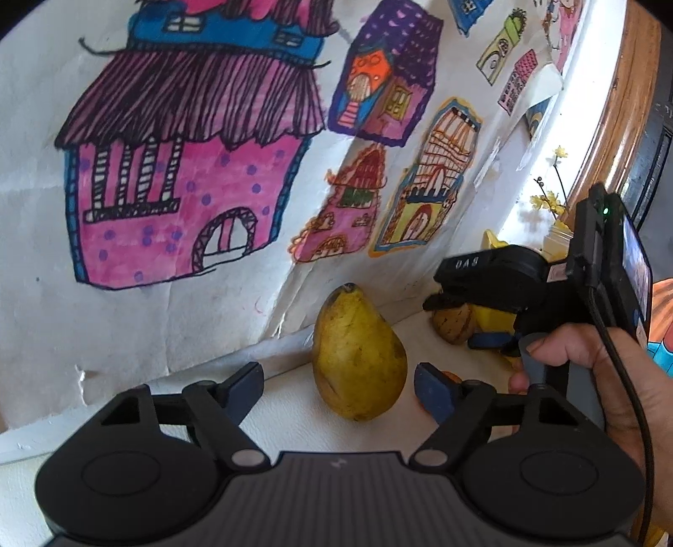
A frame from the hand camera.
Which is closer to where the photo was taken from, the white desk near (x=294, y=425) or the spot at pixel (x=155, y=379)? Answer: That would be the spot at pixel (x=155, y=379).
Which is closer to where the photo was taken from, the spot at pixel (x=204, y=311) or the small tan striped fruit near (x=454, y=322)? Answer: That would be the spot at pixel (x=204, y=311).
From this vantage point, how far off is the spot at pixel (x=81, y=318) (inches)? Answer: About 2.7 inches.
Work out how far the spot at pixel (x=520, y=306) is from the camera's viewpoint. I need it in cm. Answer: The camera is 21.1 centimetres from the spot at pixel (x=520, y=306).
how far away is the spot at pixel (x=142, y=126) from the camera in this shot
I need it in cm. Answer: Its depth is about 5.6 centimetres.
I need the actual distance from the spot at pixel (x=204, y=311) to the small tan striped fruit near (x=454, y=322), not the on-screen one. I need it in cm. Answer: roughly 23.7 centimetres
